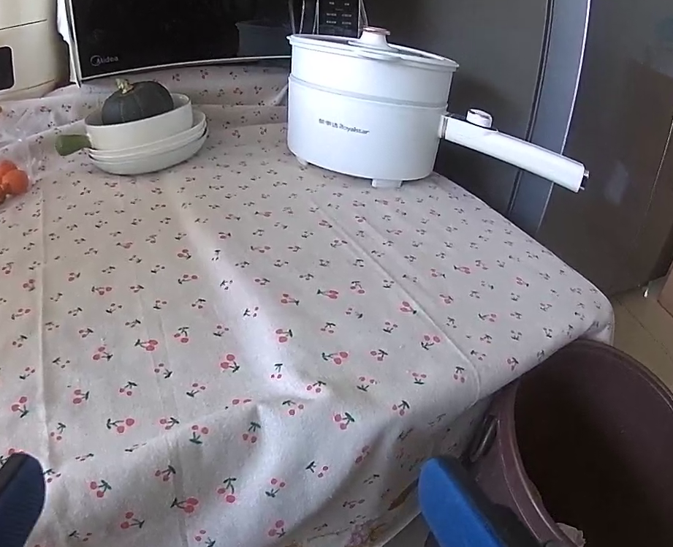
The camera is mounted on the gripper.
I wonder if the dark green squash at (135, 102) is further away from the camera than the table at (177, 309). Yes or no? Yes
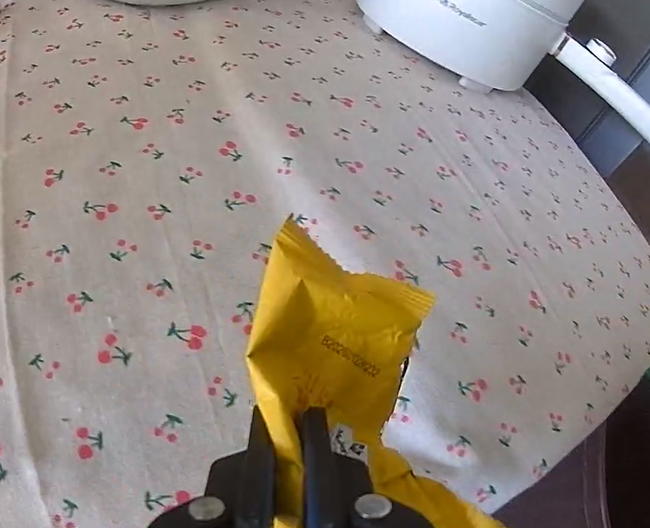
I wonder if point (170, 293) is further away from the camera than the crumpled yellow snack wrapper at (336, 339). Yes or no? Yes
